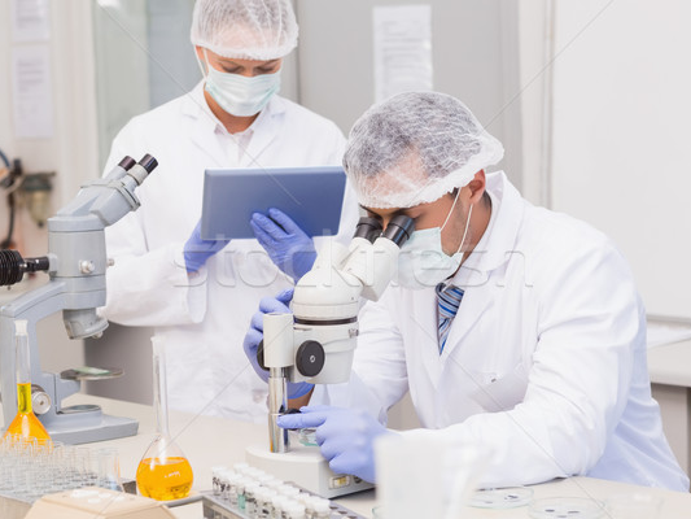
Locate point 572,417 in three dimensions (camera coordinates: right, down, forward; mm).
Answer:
(339, 235, 1470)

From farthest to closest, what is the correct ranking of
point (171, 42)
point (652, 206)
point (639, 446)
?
point (171, 42), point (652, 206), point (639, 446)

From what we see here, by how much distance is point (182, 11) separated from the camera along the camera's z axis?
3.74 meters

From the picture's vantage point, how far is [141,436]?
185 centimetres

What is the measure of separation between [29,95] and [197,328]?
174 centimetres

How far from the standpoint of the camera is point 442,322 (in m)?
1.80

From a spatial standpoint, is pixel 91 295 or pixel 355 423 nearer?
pixel 355 423

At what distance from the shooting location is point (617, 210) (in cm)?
288

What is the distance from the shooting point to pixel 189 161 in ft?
8.24

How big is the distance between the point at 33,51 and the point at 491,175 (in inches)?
99.0

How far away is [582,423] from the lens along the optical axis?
1.47 metres

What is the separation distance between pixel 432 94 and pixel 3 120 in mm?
2625

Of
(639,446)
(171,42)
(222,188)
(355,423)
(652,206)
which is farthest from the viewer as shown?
(171,42)

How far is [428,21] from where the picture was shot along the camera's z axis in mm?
3346

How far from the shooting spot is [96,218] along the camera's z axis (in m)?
1.76

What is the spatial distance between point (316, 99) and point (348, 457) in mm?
2492

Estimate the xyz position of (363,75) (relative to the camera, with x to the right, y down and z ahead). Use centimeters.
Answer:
(7, -66, 354)

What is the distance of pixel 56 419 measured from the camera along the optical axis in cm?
180

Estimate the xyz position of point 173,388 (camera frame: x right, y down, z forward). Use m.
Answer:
(-0.44, 0.33, 2.51)

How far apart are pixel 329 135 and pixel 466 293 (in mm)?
950

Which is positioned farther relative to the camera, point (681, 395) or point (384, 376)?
point (681, 395)

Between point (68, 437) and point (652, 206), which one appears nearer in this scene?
point (68, 437)

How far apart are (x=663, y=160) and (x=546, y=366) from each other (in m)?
1.45
